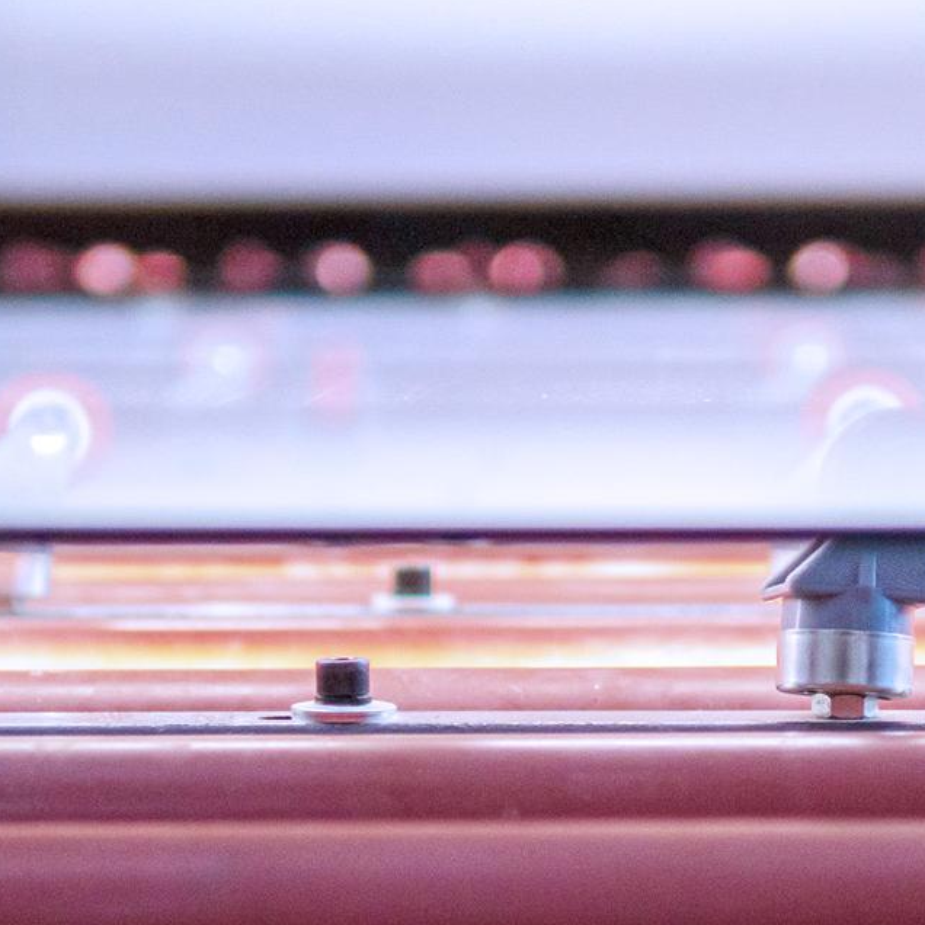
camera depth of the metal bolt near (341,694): 43.8 centimetres.
